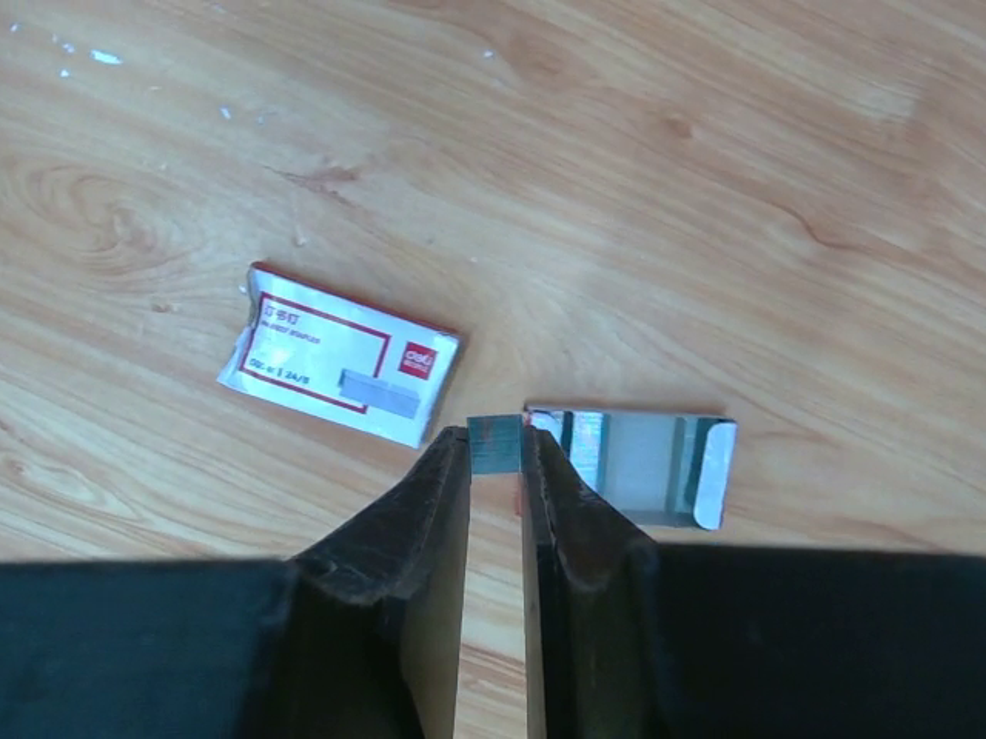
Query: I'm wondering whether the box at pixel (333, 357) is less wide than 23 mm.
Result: nope
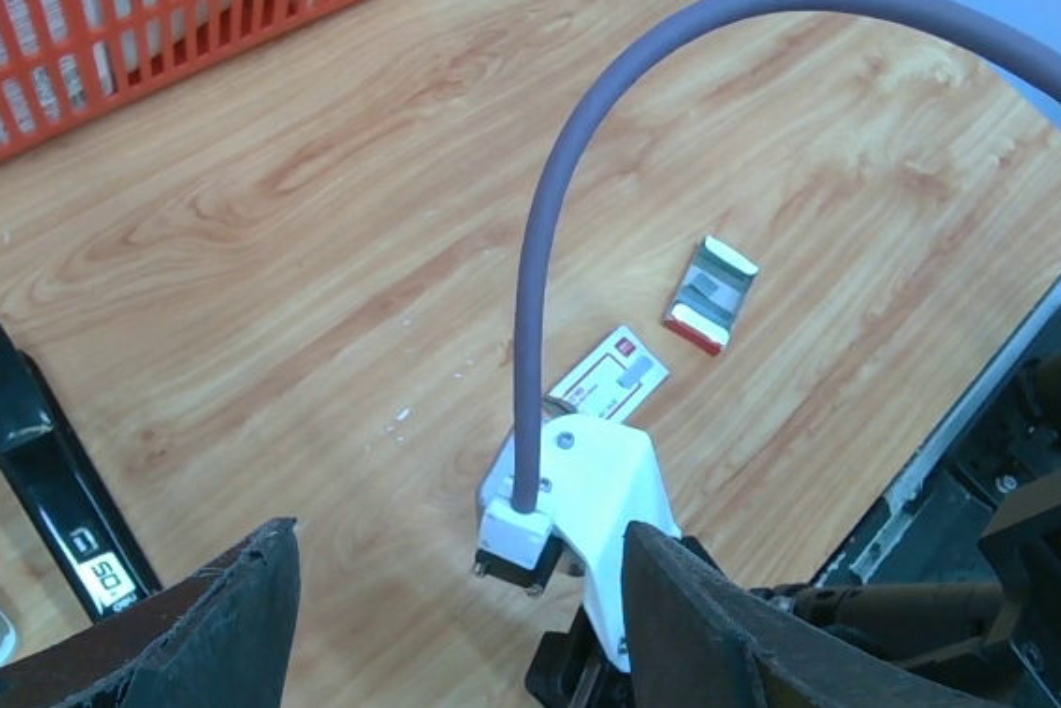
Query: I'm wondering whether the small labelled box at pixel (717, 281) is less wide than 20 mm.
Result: nope
